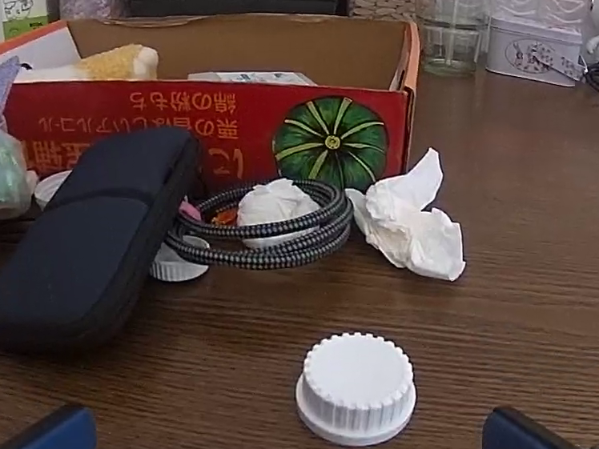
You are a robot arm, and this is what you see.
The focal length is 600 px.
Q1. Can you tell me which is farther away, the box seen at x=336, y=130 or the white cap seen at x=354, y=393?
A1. The box, by depth.

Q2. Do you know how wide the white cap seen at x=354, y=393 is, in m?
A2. About 0.040 m across.

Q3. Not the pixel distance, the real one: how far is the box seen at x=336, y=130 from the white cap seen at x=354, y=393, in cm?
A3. About 15.4 cm.

